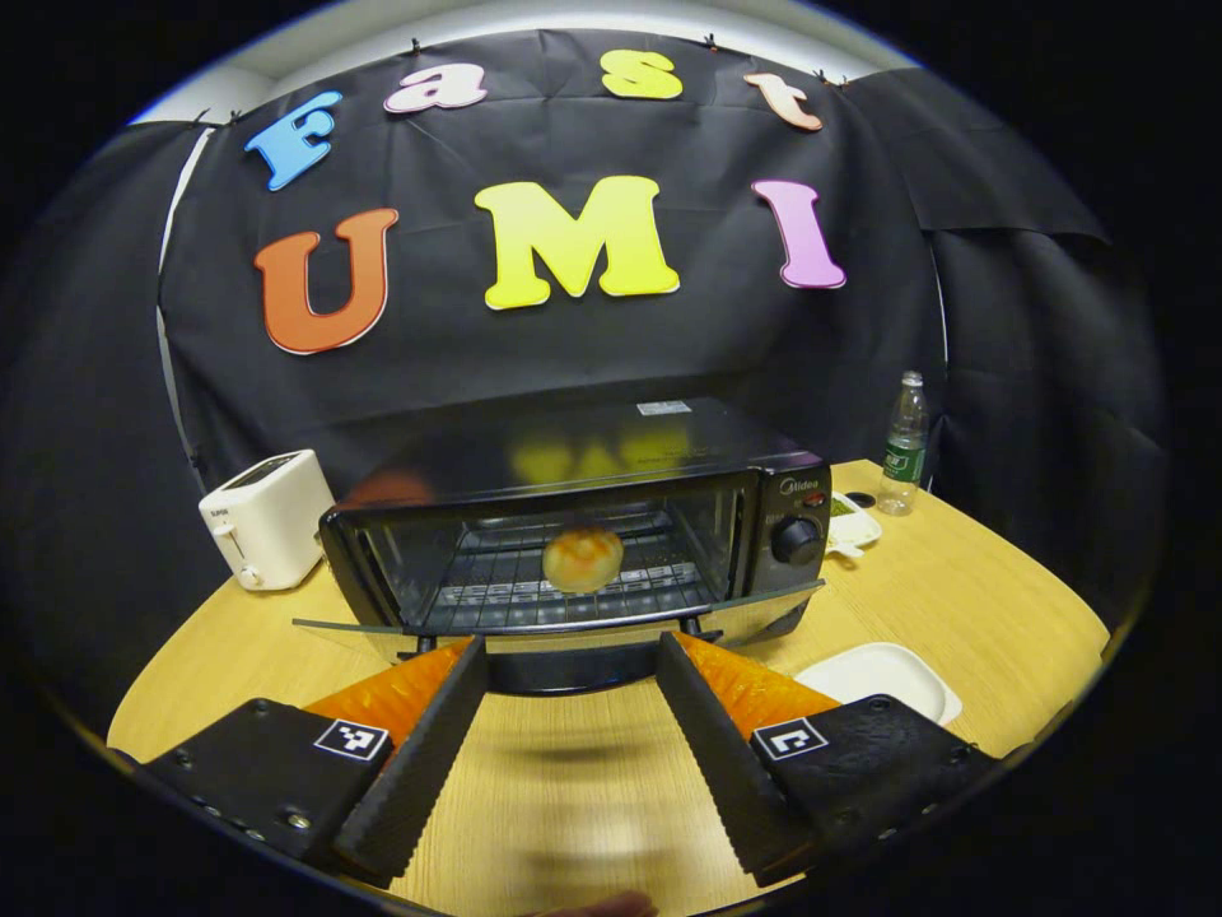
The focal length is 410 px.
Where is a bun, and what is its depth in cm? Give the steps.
Pixel: (581, 558)
Edges: (542, 559), (621, 559)
Size in the image = 621 − 542 = 79 px
Real size ≈ 6.3 cm
Distance = focal length × real size ÷ size in the image = 410 × 6.3 ÷ 79 = 32.7 cm
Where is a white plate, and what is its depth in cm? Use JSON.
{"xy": [870, 670], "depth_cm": 21.8}
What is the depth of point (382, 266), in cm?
56.2
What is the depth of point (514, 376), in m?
0.65
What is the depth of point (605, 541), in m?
0.31
